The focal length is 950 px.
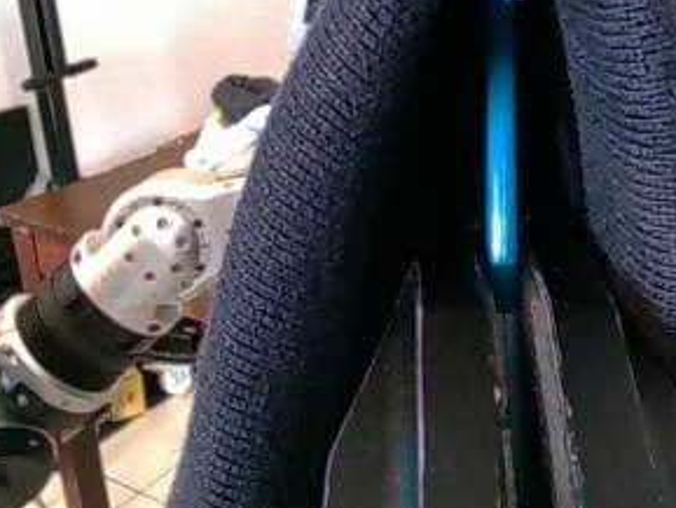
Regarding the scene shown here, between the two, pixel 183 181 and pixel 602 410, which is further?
pixel 183 181

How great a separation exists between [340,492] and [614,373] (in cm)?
2.3

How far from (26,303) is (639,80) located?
1.255 feet

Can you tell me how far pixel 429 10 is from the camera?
3.17 inches

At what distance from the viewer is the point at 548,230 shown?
0.299 ft

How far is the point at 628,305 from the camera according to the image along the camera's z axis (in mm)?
86

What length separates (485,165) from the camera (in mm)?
94

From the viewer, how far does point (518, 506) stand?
7.5 cm

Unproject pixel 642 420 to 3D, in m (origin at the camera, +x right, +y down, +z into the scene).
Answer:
(0.023, 0.012, 0.071)

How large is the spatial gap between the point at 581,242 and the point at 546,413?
2.2 centimetres

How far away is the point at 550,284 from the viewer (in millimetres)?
84

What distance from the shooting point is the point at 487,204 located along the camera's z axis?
89 mm

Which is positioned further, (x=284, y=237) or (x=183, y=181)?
(x=183, y=181)

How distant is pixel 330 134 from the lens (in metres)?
0.083

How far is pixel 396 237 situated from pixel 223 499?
2.9 centimetres

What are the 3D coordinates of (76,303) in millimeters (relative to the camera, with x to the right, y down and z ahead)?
(-109, 19, 412)

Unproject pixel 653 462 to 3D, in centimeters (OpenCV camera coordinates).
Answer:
(2.3, 1.5, 6.9)

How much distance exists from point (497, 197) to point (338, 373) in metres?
0.022

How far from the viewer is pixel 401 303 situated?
0.089 metres
